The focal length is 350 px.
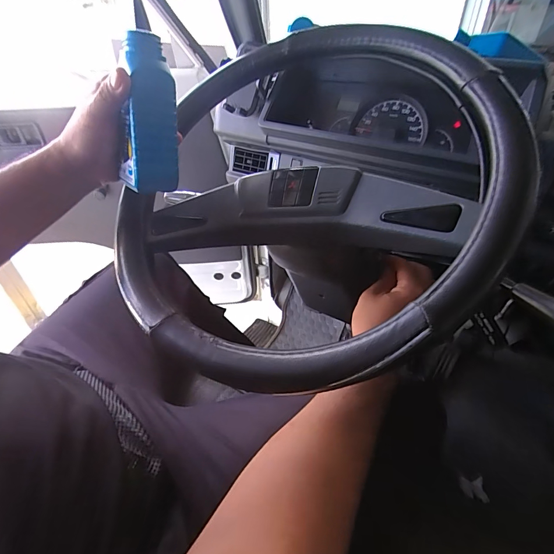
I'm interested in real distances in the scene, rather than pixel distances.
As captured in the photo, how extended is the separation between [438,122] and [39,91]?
4.374 feet

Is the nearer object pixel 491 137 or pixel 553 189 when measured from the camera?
pixel 491 137

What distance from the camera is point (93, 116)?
307mm

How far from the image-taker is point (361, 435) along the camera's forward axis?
287 mm

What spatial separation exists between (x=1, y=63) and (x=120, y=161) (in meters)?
1.27

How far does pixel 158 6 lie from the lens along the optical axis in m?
0.69

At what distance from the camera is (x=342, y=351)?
25.5cm

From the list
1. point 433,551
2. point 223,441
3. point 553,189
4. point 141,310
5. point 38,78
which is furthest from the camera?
point 38,78

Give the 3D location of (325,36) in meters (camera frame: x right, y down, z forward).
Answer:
(0.058, -0.285, 0.402)

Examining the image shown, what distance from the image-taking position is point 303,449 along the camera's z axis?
0.28 meters

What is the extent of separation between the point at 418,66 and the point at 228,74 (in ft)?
0.74

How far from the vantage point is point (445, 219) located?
28.2cm

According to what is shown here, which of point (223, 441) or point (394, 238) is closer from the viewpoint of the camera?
point (394, 238)

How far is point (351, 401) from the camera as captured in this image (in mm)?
306

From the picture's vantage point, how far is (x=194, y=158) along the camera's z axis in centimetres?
75.8

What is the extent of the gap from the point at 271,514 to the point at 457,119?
22.47 inches

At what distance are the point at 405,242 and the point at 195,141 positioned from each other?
0.56 m

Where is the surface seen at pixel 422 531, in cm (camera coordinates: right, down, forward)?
(16.7, 29.2, 40.6)

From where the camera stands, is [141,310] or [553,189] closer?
[141,310]

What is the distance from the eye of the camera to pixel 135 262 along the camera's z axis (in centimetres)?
35.2

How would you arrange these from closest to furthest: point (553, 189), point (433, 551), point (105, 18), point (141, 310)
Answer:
1. point (141, 310)
2. point (433, 551)
3. point (553, 189)
4. point (105, 18)

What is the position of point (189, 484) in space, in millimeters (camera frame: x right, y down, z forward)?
(-79, 184, 312)

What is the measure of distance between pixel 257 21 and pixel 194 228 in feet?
1.62
